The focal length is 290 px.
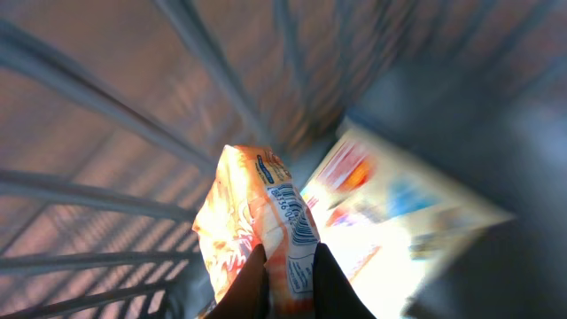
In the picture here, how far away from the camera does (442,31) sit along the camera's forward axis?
0.709ft

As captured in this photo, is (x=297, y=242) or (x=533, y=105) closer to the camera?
(x=297, y=242)

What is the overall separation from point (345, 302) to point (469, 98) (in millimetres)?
221

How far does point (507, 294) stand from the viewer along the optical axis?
0.631 feet

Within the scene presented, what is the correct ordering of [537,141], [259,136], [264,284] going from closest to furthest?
[264,284]
[259,136]
[537,141]

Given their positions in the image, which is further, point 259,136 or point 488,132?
point 488,132

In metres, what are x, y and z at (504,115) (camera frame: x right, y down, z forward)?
(0.165, -0.033, 0.214)

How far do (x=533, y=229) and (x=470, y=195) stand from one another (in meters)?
0.04

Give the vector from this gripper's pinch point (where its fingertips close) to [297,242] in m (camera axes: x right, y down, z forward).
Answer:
(0.004, -0.010, -0.013)

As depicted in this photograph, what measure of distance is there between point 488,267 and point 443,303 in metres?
0.04

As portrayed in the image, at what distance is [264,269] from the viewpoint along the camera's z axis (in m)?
0.08

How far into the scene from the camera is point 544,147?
20.6 cm

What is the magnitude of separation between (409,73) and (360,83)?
0.05m

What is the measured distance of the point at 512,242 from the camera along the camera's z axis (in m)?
0.20

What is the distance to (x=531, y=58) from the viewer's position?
20.8 cm

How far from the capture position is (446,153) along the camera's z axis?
0.22 m

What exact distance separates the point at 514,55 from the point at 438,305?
0.19m

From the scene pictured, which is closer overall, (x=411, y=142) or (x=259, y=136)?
(x=259, y=136)

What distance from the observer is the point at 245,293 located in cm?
6.6

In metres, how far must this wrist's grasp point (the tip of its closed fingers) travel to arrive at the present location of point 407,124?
0.17

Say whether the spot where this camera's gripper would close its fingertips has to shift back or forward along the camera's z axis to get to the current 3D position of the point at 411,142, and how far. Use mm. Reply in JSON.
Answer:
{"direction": "forward", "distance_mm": 128}

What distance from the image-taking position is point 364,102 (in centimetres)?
23.0

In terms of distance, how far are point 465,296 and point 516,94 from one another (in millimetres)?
153

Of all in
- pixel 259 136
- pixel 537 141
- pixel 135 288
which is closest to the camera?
pixel 259 136

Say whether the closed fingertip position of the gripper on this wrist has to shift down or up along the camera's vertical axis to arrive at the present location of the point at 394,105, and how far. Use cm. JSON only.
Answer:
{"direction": "up", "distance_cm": 7.8}

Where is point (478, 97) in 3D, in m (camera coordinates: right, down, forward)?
(0.149, -0.048, 0.220)

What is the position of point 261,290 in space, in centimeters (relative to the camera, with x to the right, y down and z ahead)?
(-0.6, 3.2, 7.1)
